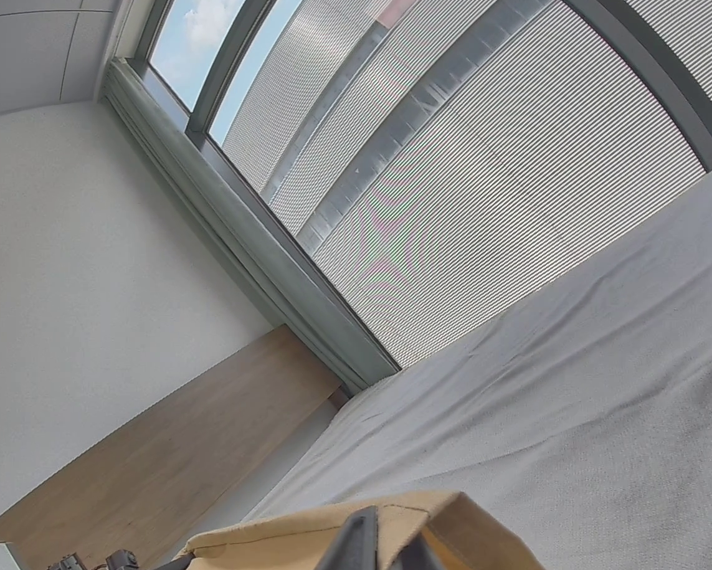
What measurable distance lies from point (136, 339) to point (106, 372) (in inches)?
6.94

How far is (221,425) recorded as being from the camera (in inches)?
40.43

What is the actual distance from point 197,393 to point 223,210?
789 mm

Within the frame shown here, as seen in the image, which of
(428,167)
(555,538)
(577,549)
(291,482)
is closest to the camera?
(577,549)

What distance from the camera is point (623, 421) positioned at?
8.95 inches

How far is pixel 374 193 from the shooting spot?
1.22 m

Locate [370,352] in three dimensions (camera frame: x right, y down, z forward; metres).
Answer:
(0.059, 0.280, 1.319)

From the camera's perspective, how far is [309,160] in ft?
4.37

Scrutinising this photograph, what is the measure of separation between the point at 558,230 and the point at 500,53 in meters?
0.59

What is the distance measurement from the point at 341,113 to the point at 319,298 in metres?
0.73

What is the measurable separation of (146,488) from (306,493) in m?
0.54

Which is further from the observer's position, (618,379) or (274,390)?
(274,390)

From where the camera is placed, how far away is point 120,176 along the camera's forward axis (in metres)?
1.52

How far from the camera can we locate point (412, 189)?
3.720ft

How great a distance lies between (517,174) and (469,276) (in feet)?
1.25

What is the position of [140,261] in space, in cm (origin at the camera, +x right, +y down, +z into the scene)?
(-96.3, -13.4, 132.1)

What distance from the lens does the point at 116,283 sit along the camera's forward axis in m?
1.19

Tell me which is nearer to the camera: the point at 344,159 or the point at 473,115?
the point at 473,115

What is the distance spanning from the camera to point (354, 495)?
497mm

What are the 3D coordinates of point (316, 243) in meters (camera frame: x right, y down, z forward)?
(-0.172, -0.181, 1.433)

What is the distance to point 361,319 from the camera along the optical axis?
140.8cm

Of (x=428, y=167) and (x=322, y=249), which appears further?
(x=322, y=249)

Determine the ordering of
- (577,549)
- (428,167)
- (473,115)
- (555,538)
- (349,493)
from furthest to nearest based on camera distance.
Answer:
1. (428,167)
2. (473,115)
3. (349,493)
4. (555,538)
5. (577,549)
